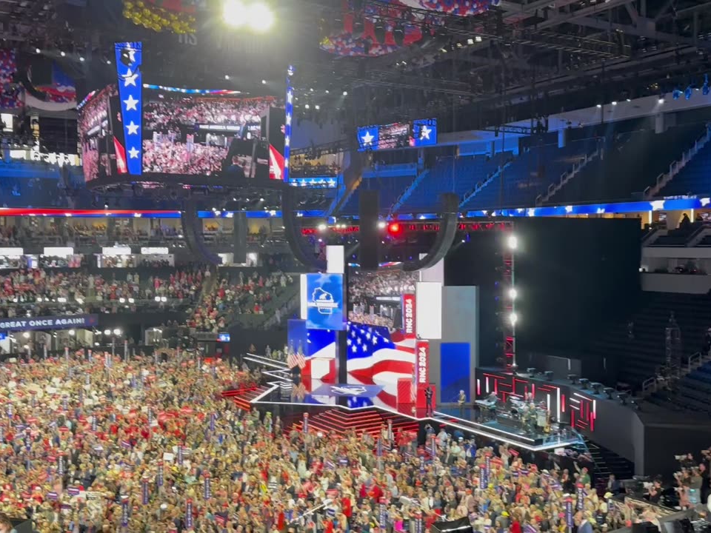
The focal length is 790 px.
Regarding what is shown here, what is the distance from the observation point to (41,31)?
699 inches

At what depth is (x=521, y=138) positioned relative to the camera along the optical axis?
3281 cm

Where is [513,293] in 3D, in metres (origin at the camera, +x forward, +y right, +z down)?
(23.14, 4.66, 0.80)

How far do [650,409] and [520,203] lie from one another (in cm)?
1336

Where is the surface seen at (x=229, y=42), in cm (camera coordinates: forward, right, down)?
(1777, -284, -507)

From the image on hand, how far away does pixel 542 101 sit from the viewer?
28.9 m

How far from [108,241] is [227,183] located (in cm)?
2114

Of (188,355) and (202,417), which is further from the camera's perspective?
(188,355)

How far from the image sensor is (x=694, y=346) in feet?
72.0

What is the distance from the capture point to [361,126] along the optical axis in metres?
28.2

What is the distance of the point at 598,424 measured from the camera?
19.6 metres

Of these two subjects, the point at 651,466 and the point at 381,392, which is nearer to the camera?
the point at 651,466

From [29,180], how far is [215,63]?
23.6 m

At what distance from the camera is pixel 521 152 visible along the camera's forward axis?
33027 mm

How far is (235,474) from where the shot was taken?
594 inches

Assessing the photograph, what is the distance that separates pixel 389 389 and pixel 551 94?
12717 mm

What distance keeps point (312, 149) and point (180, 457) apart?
19.9 meters

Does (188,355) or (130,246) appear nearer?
(188,355)

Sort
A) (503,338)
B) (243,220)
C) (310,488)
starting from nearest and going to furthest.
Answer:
(310,488), (503,338), (243,220)

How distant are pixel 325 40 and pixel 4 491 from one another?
1077 centimetres

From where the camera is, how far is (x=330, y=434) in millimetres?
20295

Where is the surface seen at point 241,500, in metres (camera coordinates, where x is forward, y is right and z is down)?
(13.38, -1.94, 3.99)

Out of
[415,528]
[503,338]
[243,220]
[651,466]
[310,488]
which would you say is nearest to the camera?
[415,528]
